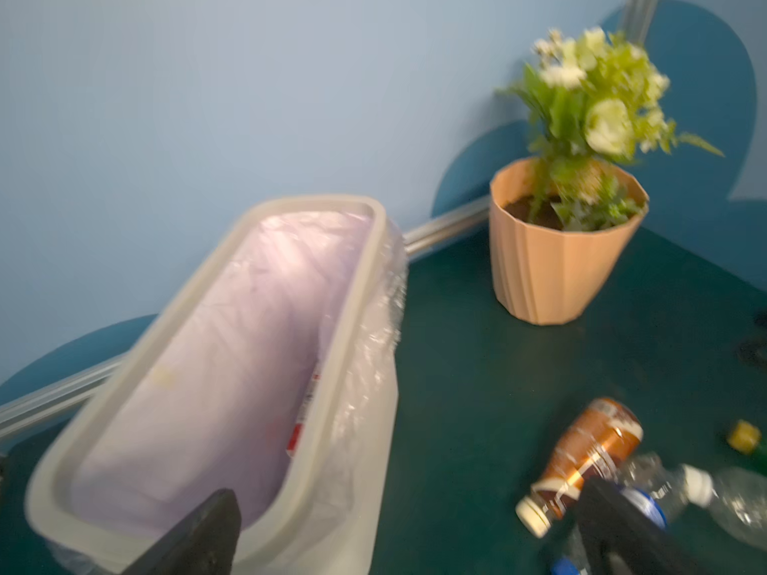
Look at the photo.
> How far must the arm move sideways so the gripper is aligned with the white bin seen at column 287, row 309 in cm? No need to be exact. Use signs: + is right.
-12
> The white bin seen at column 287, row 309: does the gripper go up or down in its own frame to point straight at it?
down
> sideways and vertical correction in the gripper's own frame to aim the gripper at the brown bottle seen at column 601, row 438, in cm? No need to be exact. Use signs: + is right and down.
(22, 20)
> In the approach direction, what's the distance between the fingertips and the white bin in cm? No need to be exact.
25
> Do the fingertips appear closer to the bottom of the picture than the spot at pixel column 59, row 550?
no
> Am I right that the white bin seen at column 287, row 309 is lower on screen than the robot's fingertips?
no
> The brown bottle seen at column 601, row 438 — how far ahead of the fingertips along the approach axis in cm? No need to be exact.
19
